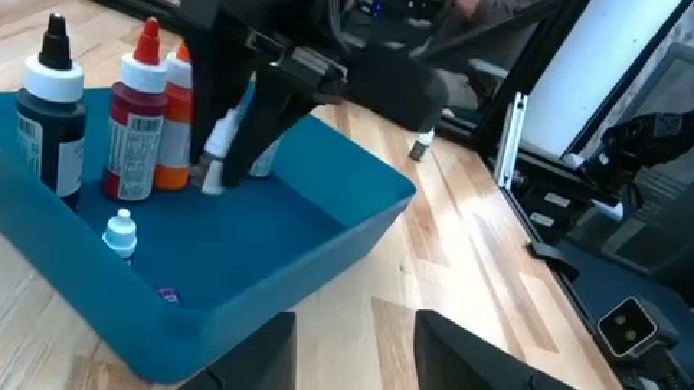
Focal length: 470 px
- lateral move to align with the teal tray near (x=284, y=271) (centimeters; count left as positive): 2.8
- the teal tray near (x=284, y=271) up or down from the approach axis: down
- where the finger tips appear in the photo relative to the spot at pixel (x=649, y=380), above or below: above
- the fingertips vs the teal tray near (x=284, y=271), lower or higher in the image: lower
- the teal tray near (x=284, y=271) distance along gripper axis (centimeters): 13.0
